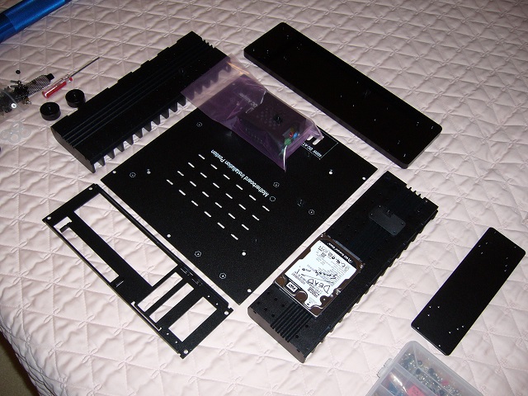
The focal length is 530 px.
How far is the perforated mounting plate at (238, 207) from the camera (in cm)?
77.7
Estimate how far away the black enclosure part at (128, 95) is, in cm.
85.8
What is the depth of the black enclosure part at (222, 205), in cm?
77.7
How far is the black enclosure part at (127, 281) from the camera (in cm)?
68.9
